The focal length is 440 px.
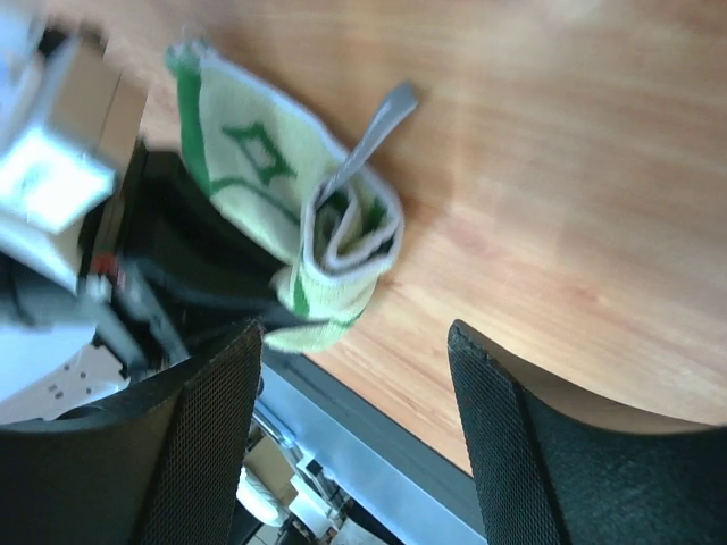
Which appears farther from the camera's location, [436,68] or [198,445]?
[436,68]

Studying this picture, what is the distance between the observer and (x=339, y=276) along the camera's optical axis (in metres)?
0.179

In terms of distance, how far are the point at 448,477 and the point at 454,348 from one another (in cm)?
30.7

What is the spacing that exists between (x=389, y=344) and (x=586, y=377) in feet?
0.461

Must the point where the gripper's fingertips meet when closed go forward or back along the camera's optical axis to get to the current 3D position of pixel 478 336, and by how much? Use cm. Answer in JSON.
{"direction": "back", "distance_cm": 2.3}

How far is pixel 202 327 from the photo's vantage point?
210mm

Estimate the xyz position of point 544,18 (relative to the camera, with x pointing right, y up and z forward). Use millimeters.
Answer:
(47, 64, 110)

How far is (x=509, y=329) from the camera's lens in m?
0.203

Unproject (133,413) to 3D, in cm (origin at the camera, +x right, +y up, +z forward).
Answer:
(-3.8, -2.4, 7.3)

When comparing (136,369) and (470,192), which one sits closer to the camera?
(470,192)

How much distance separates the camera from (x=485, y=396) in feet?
0.355

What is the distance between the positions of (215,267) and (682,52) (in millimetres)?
179

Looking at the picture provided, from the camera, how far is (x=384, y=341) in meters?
0.306

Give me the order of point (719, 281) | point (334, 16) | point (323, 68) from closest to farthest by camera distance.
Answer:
point (719, 281), point (334, 16), point (323, 68)

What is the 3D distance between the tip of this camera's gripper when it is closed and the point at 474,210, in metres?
0.067

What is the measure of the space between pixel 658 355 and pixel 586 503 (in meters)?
0.118

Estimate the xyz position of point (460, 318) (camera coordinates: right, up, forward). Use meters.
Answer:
(0.052, -0.024, 0.224)

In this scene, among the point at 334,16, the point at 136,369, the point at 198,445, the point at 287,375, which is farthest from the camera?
the point at 287,375

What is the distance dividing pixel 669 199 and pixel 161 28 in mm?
253

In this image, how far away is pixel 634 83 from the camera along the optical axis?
0.349ft

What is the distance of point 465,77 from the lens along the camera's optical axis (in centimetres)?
13.6

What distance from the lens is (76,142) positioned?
0.117 metres

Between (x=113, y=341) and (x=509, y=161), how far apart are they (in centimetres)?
18.1

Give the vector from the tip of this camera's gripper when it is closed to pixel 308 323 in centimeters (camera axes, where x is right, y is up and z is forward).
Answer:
(-2.4, -0.6, 7.4)

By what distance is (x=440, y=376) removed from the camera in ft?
0.927

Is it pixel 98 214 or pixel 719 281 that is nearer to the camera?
pixel 719 281

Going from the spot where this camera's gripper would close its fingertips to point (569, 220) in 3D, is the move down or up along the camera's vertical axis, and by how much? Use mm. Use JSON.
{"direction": "up", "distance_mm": 37}
